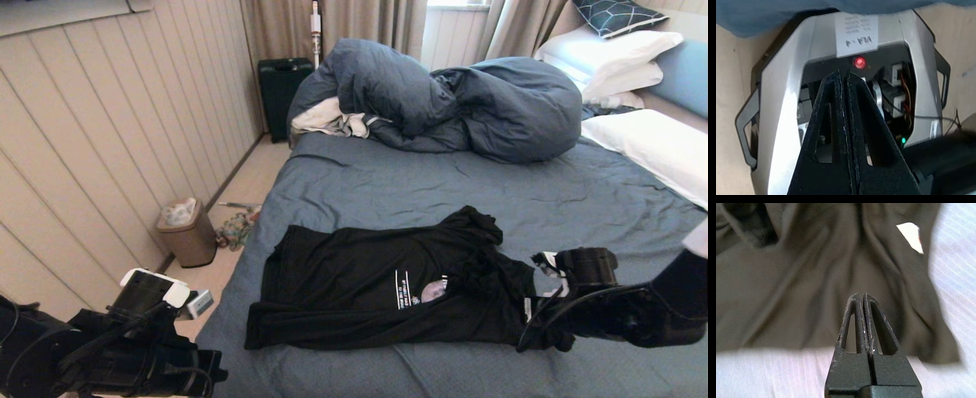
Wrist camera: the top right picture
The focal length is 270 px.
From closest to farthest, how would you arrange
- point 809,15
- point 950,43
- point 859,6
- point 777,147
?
point 859,6, point 809,15, point 777,147, point 950,43

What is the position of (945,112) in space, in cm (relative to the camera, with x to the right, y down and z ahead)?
(41.8, 6.3, 119.6)

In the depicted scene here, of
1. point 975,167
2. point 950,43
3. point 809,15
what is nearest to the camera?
point 975,167

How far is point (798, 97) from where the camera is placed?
1.925 feet

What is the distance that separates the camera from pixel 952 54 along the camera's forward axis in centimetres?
107.6

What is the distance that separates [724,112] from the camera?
792 millimetres

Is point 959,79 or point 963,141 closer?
point 963,141

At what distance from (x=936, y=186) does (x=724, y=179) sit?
79.0 centimetres

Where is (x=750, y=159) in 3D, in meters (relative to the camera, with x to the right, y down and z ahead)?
(-0.235, 0.152, 0.646)

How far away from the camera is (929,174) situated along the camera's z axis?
0.39 m

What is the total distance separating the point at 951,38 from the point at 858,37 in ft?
1.93

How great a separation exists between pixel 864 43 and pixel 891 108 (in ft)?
0.87

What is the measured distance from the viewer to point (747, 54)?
29.45 inches

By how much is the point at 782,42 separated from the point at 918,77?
365 mm

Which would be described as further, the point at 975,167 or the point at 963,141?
the point at 963,141

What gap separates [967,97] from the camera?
121.7 cm

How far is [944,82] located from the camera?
807 mm

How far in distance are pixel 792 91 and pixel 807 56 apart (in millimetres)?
82

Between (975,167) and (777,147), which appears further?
(777,147)

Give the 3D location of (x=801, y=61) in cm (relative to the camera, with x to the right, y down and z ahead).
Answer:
(-9.4, -7.6, 55.7)

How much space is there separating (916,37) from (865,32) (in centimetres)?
14.0

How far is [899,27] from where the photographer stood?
0.62m

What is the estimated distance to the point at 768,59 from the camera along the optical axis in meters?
0.55
